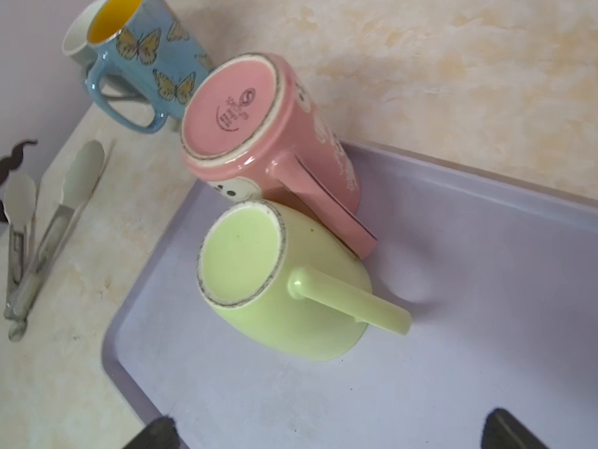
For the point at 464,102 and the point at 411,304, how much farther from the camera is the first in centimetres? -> roughly 4.4cm
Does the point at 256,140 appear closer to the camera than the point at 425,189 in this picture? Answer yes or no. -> yes
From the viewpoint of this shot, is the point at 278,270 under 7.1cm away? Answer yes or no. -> no
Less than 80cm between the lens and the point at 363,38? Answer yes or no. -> yes
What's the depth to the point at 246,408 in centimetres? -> roughly 26.4cm
